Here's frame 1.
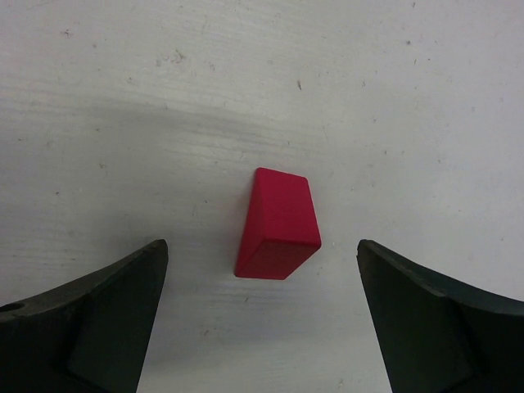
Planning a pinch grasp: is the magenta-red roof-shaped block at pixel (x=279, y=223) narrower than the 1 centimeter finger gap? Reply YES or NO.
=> NO.
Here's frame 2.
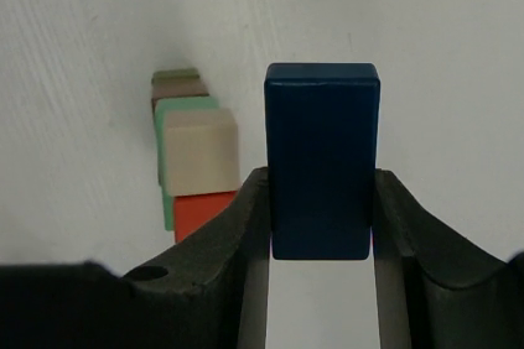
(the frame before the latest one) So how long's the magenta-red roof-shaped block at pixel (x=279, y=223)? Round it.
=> 6 centimeters.
